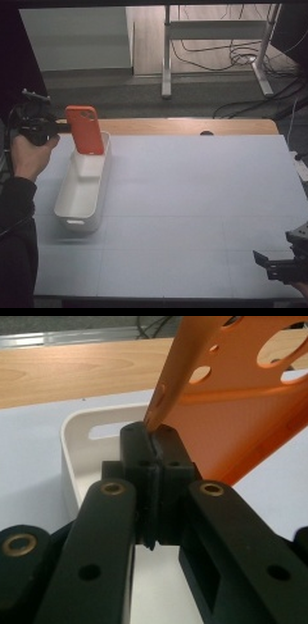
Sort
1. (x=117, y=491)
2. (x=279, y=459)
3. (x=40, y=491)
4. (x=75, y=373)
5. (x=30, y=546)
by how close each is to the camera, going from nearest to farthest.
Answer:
1. (x=30, y=546)
2. (x=117, y=491)
3. (x=40, y=491)
4. (x=75, y=373)
5. (x=279, y=459)

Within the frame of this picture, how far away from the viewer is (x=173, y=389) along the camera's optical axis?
0.101 meters

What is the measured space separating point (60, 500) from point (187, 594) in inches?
5.85

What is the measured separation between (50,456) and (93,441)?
0.060 meters

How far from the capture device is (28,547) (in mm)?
60

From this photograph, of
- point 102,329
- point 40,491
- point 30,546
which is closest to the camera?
point 30,546

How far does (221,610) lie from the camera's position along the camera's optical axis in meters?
0.064

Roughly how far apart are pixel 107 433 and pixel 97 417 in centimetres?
9.0

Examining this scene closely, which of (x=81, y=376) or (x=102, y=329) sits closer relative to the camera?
(x=81, y=376)

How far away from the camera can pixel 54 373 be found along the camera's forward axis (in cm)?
34.0

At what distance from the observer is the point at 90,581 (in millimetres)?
50

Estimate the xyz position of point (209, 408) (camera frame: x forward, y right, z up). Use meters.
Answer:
(0.131, 0.025, 0.028)

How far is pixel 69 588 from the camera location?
0.048 metres

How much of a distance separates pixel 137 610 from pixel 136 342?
13.55 inches

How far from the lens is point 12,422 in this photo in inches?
10.89

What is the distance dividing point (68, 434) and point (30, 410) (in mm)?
109

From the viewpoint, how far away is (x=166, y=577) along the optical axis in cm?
26.8

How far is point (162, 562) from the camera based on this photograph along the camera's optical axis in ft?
0.894

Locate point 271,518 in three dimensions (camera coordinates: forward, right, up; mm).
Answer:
(337, 133, -56)

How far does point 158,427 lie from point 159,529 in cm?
4.4

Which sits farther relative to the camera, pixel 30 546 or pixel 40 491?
pixel 40 491

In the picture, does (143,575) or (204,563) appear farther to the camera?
(143,575)

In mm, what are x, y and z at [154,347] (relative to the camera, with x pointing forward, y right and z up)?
(411, 0, 176)
